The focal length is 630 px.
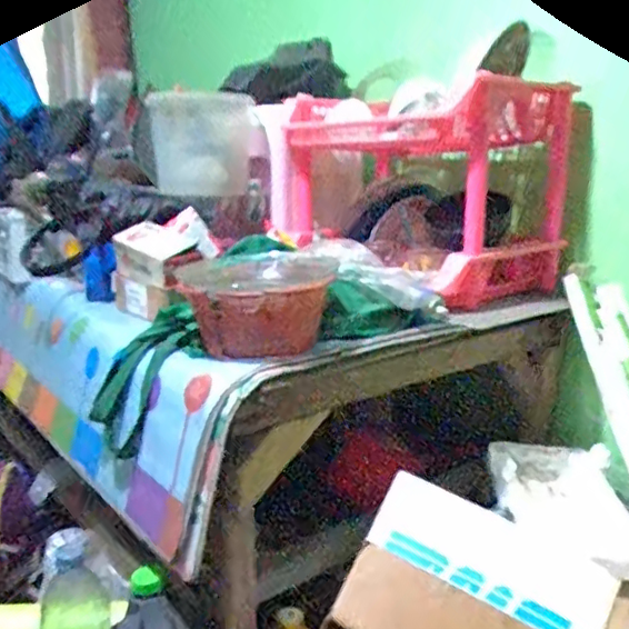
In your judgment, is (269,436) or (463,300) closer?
(269,436)

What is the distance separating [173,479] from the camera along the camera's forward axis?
30.61 inches

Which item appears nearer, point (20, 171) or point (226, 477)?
point (226, 477)

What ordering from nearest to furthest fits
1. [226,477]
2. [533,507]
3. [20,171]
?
[226,477], [533,507], [20,171]

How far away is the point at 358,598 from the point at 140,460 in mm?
321

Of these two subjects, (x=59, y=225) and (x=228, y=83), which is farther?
(x=228, y=83)

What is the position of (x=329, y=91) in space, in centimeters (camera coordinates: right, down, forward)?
(3.4, -50.0, 141.9)

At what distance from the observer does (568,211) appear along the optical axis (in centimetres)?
111.1

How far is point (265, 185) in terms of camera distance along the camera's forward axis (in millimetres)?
1279

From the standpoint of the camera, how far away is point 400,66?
120.7 cm

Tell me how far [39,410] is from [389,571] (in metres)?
0.81

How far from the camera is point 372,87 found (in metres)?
1.20

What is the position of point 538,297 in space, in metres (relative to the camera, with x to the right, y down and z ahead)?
(0.389, -0.030, 1.098)

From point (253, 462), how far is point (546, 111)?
29.67 inches

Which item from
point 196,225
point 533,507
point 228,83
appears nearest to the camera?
point 533,507

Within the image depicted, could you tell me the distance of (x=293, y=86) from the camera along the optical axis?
4.487 feet

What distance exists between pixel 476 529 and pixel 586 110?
0.71 meters

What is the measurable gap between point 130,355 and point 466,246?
1.714ft

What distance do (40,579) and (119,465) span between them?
0.40 metres

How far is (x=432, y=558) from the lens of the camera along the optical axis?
71.7 centimetres

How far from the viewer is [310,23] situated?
1368mm

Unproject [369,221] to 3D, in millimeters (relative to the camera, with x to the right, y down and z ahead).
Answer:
(103, -173, 1178)

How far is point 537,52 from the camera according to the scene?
3.312ft
